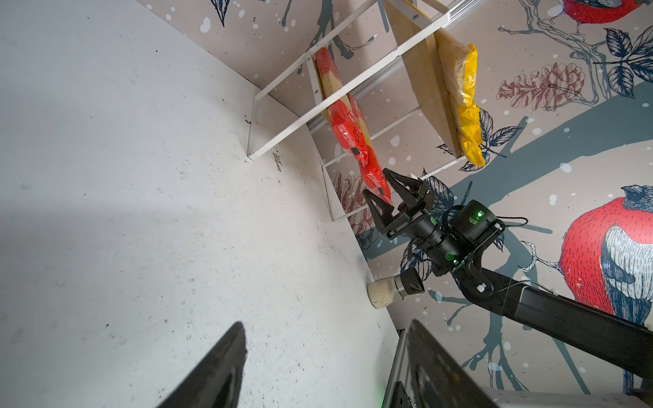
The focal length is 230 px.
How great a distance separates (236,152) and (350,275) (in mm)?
362

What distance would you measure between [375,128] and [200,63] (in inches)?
21.01

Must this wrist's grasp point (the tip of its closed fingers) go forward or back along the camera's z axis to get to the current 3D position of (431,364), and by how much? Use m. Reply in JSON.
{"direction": "back", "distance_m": 0.022}

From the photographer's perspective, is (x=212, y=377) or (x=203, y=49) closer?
(x=212, y=377)

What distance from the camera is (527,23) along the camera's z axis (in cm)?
60.6

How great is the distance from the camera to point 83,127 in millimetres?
210

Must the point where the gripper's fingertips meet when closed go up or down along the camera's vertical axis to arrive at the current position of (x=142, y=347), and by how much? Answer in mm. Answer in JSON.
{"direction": "down", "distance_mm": 56}

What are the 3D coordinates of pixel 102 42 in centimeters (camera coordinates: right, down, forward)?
(-26.0, -17.0, 26.7)

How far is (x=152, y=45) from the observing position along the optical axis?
33.7 cm

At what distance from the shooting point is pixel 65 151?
191mm

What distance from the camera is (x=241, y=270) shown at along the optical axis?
0.29 metres

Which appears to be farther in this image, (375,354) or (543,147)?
(543,147)

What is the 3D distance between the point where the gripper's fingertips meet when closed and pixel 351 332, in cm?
39.9

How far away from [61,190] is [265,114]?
42.1 centimetres

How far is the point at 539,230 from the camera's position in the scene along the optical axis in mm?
576

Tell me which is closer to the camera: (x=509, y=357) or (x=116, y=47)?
(x=116, y=47)

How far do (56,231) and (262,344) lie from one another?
209 millimetres

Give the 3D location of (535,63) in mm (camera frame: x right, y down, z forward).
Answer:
(543, -329, 592)

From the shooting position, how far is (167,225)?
236 mm

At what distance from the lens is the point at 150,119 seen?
27.6 cm

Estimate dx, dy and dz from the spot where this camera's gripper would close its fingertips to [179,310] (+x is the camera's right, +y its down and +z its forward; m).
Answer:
(-0.132, 0.045, 0.115)

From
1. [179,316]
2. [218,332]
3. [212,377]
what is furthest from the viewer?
[218,332]

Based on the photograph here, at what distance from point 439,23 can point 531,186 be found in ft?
1.67

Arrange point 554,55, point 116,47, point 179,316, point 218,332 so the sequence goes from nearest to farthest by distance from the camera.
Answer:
point 179,316
point 218,332
point 116,47
point 554,55

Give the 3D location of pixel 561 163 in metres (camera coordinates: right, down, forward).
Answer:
(0.577, -0.082, 0.560)

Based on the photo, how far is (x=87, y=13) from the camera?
26.8cm
